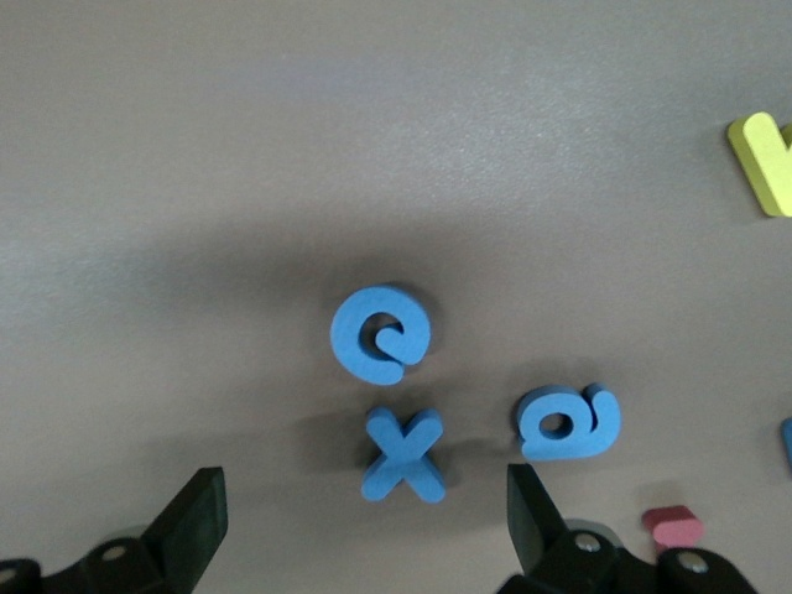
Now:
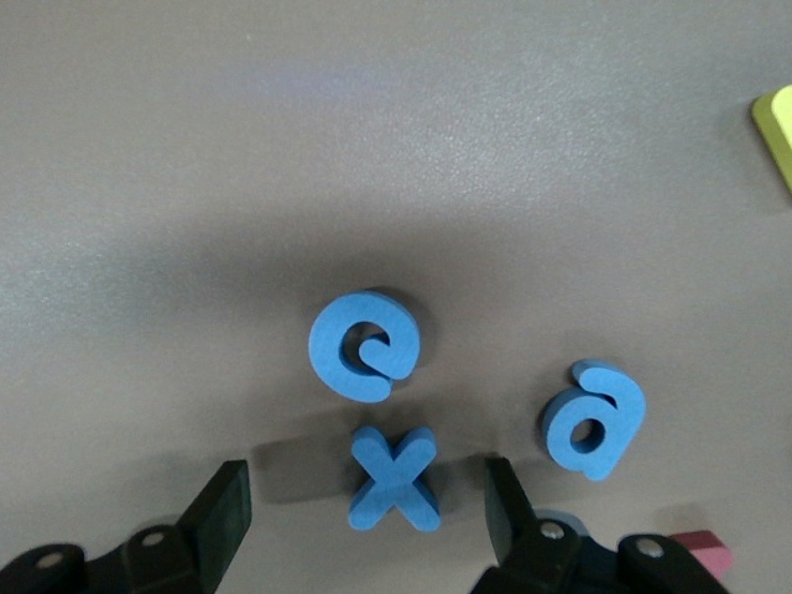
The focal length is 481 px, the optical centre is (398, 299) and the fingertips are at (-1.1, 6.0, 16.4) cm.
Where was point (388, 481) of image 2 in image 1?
[399, 457]
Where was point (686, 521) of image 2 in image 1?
[663, 497]
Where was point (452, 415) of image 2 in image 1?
[457, 398]
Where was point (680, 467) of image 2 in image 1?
[659, 449]
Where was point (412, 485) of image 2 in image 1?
[420, 461]
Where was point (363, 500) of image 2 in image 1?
[375, 473]
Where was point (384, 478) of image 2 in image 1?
[395, 453]
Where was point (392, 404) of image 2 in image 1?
[404, 387]
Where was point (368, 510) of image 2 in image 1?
[379, 482]
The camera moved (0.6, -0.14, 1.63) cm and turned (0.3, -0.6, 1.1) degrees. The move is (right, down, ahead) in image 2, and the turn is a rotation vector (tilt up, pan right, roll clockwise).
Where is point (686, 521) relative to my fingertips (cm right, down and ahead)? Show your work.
Same point in image 1: (663, 497)
Lens distortion: small
Corrected for the turn = (663, 497) rotated by (-0.3, 0.6, -1.1) degrees = (674, 496)
Shift in y = 496 - 521 = -25 px
Pixels from centre = 496 - 299 = 197 px
Depth = (focal length · move down - pixels from centre · move ahead) / shift = (481 · (-0.14) - 197 · 1.63) / (-25) = (-67.34 - 321.11) / (-25) = -388.45 / (-25) = 15.5 cm
Right of the camera ≈ 9.4 cm
Down from the camera ≈ 7.3 cm
Offset = (right, down, depth) - fingertips = (9.4, 7.3, 15.5) - (-1.1, 6.0, 16.4) = (10.5, 1.3, -0.9) cm
Is that point where the fingertips would close? no
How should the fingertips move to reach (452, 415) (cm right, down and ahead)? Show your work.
Same point in image 1: (457, 398)
Lens distortion: small
Corrected for the turn = (457, 398) rotated by (-0.3, 0.6, -1.1) degrees = (464, 400)
Shift in y = 400 - 415 = -15 px
Pixels from centre = 400 - 299 = 101 px
Depth = (focal length · move down - pixels from centre · move ahead) / shift = (481 · (-0.14) - 101 · 1.63) / (-15) = (-67.34 - 164.63) / (-15) = -231.97 / (-15) = 15.5 cm
Right of the camera = (x - centre x) · depth / focal length = (452 - 398) · 15.5 / 481 = 1.7 cm
Down from the camera = (y - centre y) · depth / focal length = (415 - 299) · 15.5 / 481 = 3.7 cm
Offset = (right, down, depth) - fingertips = (1.7, 3.7, 15.5) - (-1.1, 6.0, 16.4) = (2.8, -2.3, -0.9) cm
Is that point where the fingertips would close? no
